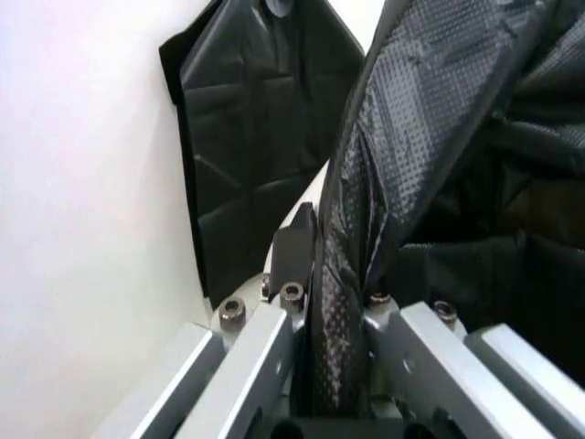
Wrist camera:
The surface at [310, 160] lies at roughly 49.5 cm from the camera.
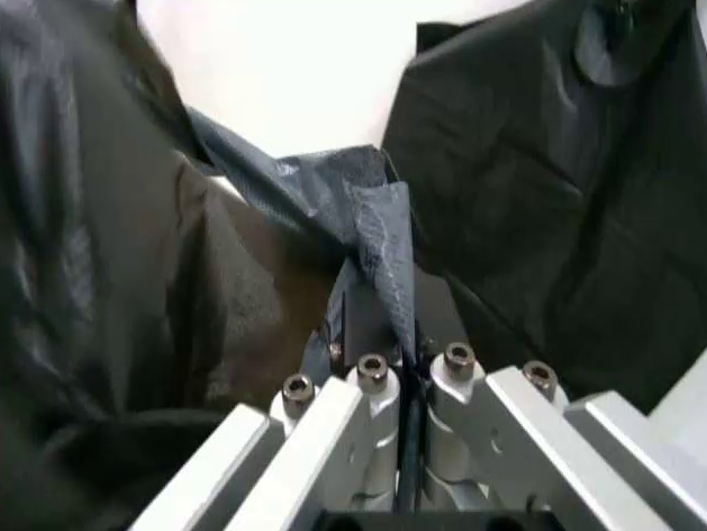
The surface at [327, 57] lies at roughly 46.6 cm from the camera.
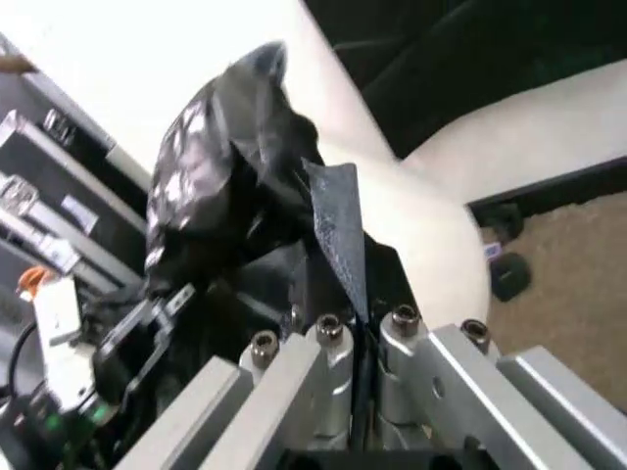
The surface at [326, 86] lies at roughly 51.9 cm from the camera.
